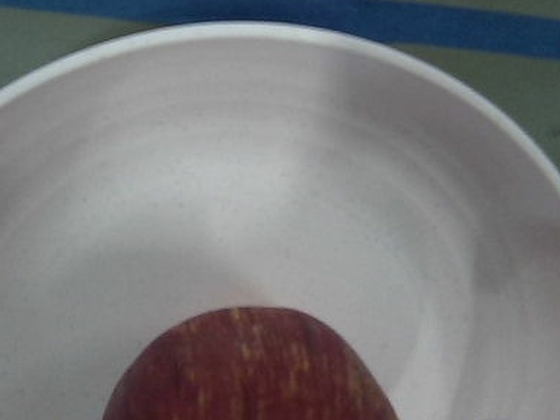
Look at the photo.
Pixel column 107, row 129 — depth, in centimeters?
Approximately 15.9 cm
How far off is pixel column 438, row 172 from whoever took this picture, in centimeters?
Approximately 17.5 cm
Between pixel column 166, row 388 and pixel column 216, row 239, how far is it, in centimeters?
Approximately 4.9 cm
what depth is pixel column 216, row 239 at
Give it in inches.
Approximately 7.0 in
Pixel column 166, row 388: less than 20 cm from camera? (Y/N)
Y
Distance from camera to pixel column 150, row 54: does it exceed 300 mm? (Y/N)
N
